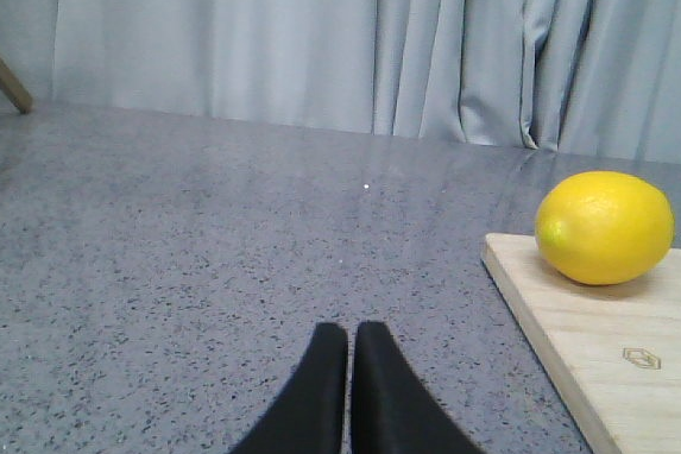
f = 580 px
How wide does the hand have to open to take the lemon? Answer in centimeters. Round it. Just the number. 7
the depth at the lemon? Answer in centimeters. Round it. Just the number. 31
